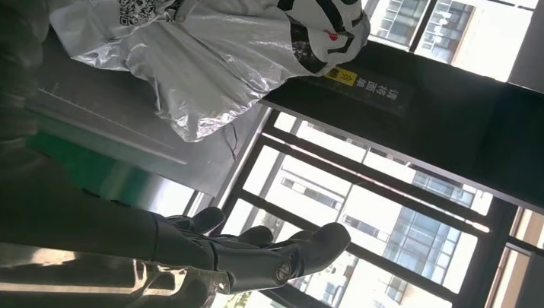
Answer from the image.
the spot at (509, 97) z-depth = 16.4 inches
the spot at (444, 110) z-depth = 17.0 inches
the spot at (438, 82) z-depth = 17.4 inches
the spot at (326, 112) z-depth = 18.3 inches
the spot at (455, 151) z-depth = 16.6 inches
the spot at (530, 142) z-depth = 15.8 inches
the spot at (530, 142) ↔ the spot at (455, 149) distance = 3.2 inches
